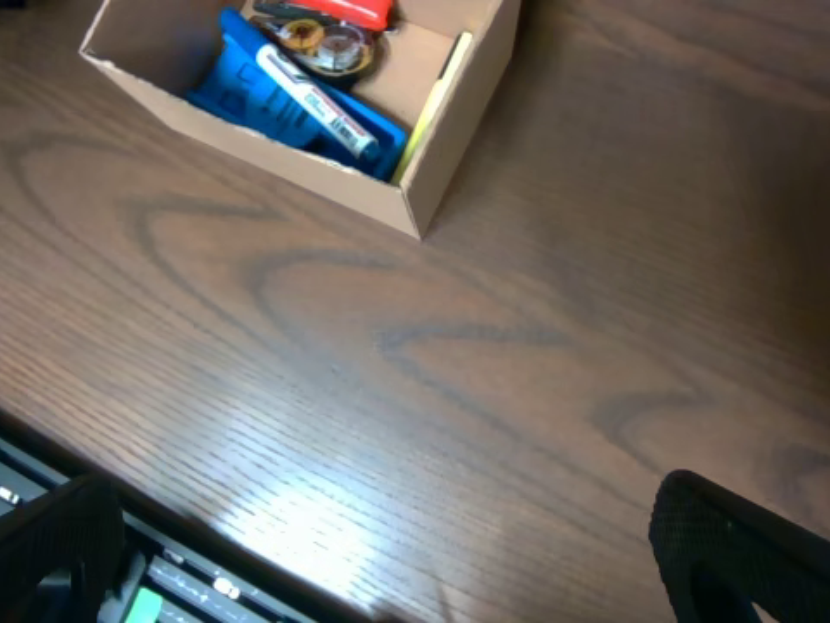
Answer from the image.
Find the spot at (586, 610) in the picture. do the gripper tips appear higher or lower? Higher.
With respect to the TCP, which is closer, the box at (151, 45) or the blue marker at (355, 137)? The blue marker.
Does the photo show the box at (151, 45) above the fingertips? Yes.
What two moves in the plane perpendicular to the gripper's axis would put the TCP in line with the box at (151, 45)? 14.0 cm left, 7.6 cm up.
